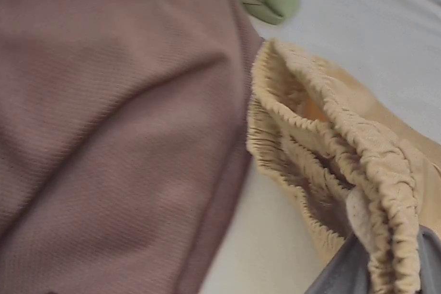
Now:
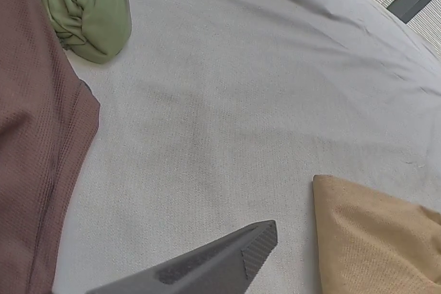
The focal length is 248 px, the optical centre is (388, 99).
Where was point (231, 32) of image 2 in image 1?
[376, 11]
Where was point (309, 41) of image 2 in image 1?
[433, 27]
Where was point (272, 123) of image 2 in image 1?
[419, 96]
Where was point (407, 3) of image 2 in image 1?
out of view
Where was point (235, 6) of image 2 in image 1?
out of view
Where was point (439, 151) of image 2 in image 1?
out of view
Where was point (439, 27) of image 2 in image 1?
out of view
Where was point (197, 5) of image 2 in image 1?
out of view
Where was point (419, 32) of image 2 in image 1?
out of view
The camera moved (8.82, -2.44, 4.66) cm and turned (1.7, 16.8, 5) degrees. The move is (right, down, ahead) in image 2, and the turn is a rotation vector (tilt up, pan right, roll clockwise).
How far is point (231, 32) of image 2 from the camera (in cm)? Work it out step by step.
In image 1: (376, 11)
Lens distortion: too large to triangulate
Depth ≈ 32.5 cm
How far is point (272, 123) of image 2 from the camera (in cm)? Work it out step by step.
In image 1: (419, 96)
Lens distortion: too large to triangulate
Depth ≈ 29.3 cm
